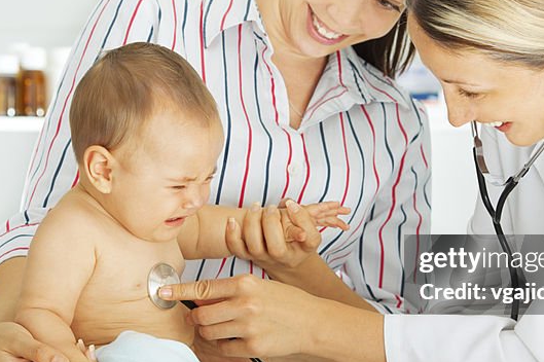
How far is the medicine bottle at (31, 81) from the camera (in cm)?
543.9
